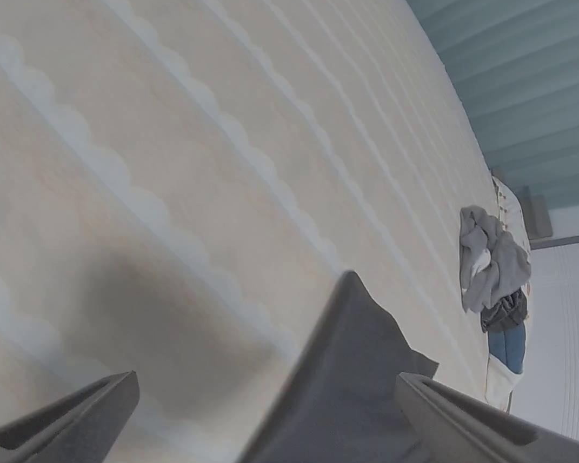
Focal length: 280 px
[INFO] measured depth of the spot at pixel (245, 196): 17 cm
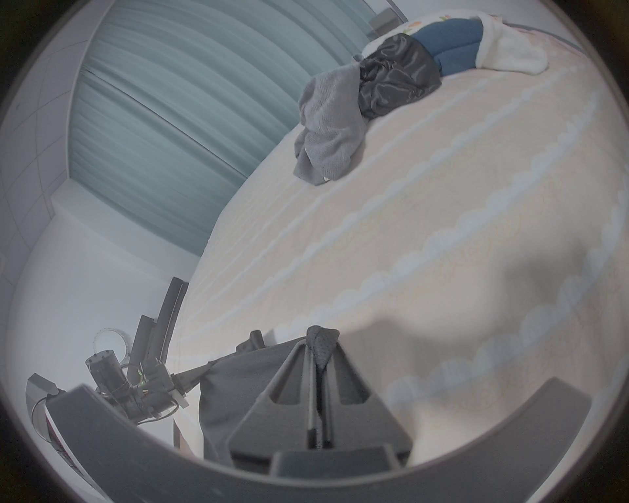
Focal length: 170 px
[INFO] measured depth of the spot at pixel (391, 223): 14 cm
